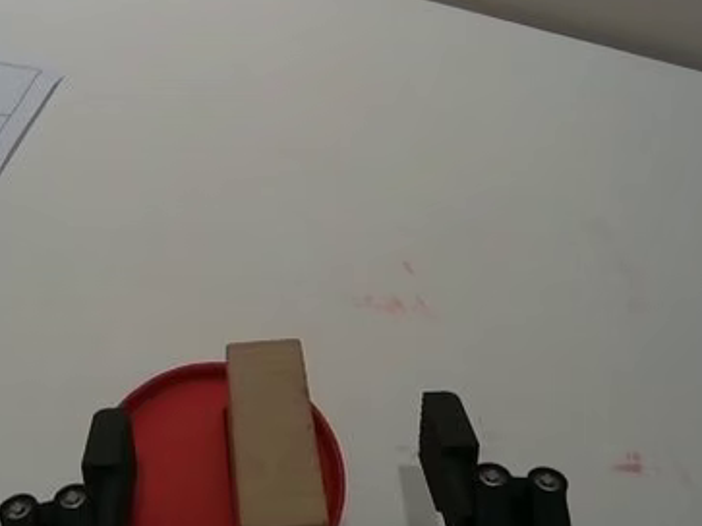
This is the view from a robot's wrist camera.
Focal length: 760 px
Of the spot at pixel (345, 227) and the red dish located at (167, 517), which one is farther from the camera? The spot at pixel (345, 227).
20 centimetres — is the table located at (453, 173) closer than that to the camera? Nope.
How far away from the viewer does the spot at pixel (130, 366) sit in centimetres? 22.7 centimetres.
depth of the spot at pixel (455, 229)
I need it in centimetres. 28.3 centimetres.
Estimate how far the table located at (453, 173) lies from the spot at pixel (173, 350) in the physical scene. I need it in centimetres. 13.0 centimetres.
